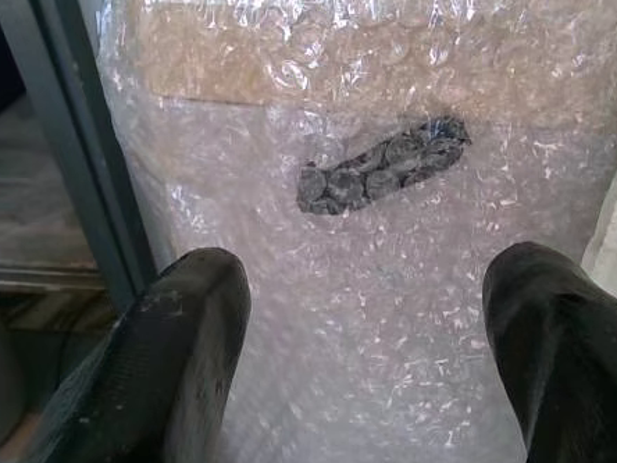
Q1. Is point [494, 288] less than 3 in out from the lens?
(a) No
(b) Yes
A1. a

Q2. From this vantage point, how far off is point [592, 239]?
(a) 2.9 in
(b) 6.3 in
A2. b

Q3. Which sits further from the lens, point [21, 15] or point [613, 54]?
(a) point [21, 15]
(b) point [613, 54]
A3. a

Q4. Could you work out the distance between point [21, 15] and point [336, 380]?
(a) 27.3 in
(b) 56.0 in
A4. a

